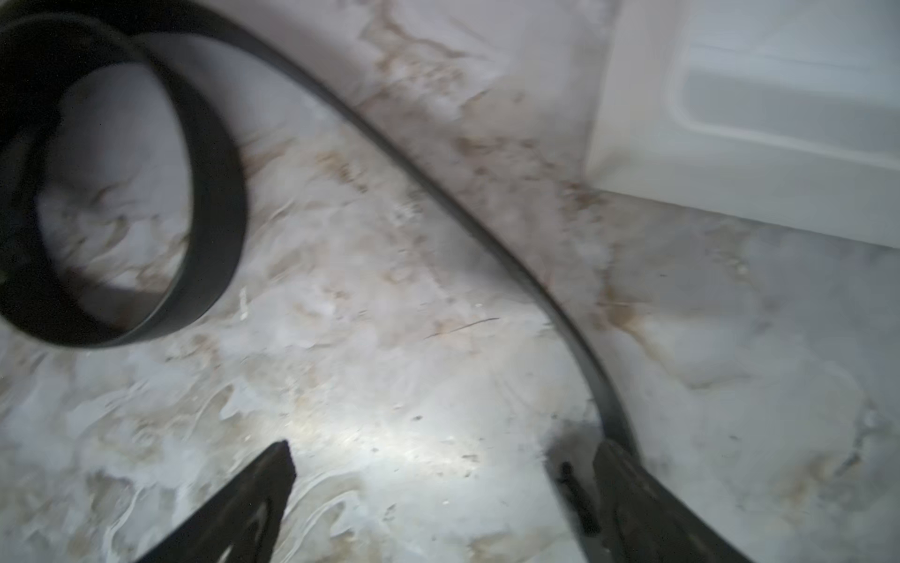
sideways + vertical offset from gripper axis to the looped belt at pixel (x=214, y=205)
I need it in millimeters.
119 mm left / 48 mm up
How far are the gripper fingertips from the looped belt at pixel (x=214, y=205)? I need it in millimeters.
161 mm
